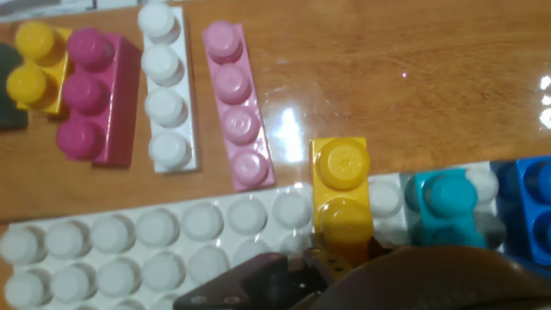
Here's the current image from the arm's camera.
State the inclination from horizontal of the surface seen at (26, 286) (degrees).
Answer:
10°
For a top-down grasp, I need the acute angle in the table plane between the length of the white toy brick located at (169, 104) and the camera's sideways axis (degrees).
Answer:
84°
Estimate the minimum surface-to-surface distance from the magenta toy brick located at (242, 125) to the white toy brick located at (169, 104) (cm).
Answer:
1.3 cm
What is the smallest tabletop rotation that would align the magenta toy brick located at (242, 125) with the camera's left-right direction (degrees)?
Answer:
78°
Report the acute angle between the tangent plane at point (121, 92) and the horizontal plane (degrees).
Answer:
87°
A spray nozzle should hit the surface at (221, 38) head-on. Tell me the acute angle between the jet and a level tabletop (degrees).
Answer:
87°
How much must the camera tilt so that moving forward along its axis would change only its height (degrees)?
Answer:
5°
